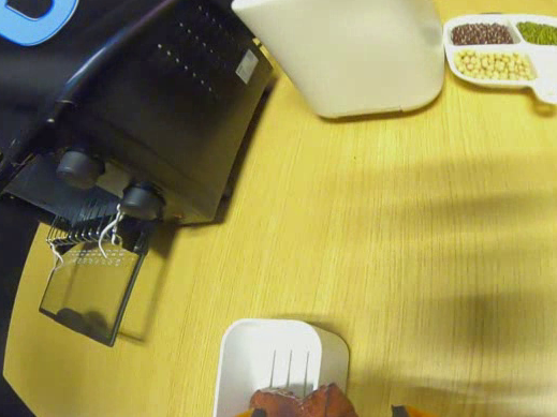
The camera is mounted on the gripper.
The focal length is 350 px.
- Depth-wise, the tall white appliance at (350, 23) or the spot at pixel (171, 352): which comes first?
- The tall white appliance at (350, 23)
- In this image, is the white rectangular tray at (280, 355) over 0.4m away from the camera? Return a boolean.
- False
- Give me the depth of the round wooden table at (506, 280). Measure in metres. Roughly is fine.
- 0.18m
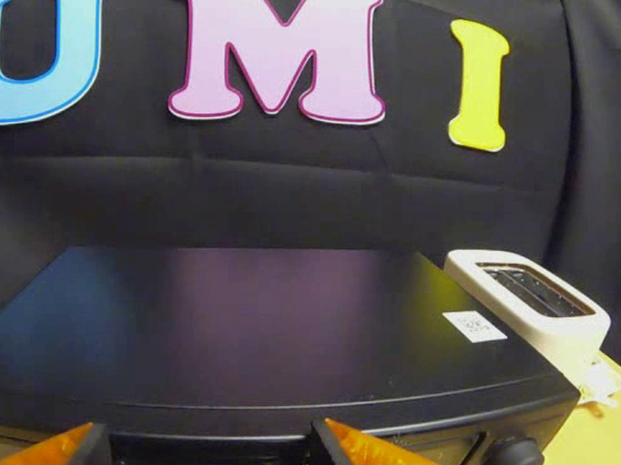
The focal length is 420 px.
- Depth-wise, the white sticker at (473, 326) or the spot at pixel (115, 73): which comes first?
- The white sticker at (473, 326)
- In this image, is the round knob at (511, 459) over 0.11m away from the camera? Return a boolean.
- True
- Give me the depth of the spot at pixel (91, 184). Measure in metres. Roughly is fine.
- 0.59m
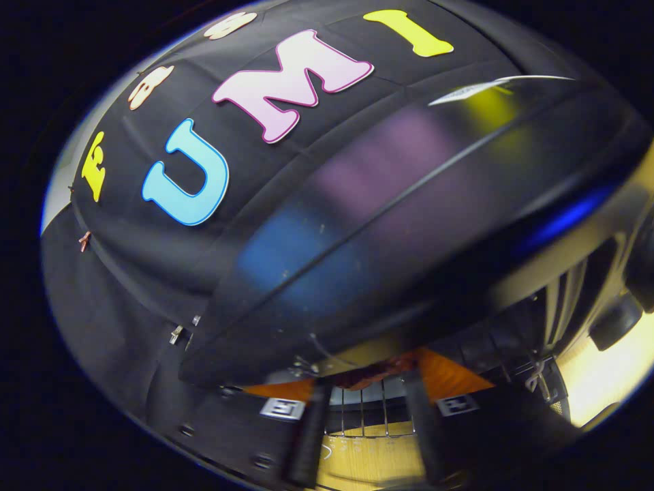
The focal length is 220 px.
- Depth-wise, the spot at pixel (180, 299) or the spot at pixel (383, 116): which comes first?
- The spot at pixel (383, 116)
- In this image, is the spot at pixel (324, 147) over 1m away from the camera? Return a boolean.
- False
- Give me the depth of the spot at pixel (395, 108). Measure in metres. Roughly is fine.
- 0.43m
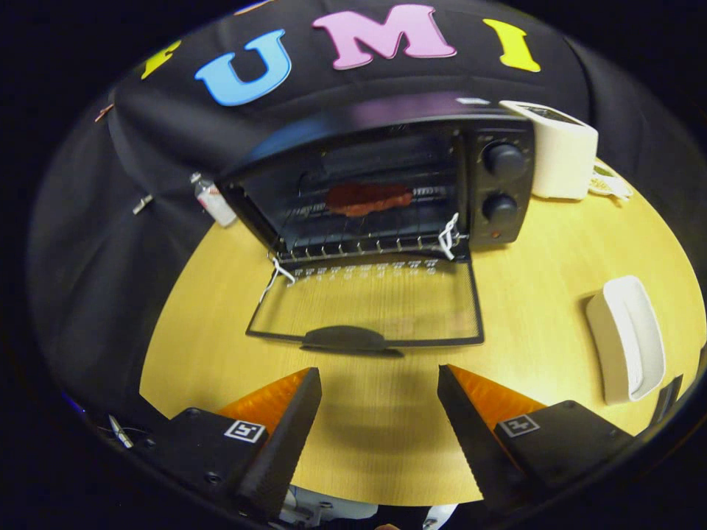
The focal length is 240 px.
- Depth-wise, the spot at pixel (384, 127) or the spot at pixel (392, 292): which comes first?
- The spot at pixel (384, 127)
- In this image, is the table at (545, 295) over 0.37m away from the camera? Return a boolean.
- False
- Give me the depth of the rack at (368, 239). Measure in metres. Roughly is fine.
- 0.29m
